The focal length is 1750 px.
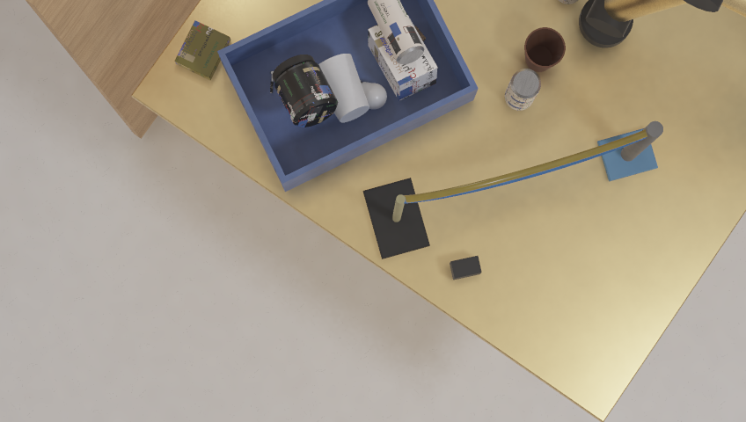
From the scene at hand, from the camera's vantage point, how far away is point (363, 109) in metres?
3.087

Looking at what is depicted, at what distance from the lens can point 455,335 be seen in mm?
3933

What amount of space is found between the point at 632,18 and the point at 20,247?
1618 mm

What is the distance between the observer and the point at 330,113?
9.998 feet

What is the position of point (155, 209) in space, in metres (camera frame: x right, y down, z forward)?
(-0.492, -0.003, 3.957)

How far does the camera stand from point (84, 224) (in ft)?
12.964

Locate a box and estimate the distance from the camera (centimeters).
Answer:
(201, 50), 315.2 centimeters

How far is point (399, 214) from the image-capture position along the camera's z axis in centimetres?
302.2

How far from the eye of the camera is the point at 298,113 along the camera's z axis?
2.998 meters

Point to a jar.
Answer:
[304,90]

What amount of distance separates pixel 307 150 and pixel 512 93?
387 mm

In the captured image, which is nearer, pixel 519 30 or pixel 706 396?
pixel 519 30

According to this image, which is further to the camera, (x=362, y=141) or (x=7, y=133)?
(x=7, y=133)

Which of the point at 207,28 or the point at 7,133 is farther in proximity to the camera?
the point at 7,133

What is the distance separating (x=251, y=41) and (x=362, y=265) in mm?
996

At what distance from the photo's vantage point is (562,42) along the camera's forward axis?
309.4cm

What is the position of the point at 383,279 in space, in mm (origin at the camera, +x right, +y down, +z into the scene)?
(23, 154, 3945)

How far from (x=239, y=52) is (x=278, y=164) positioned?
0.730 feet

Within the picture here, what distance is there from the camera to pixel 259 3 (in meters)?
3.192
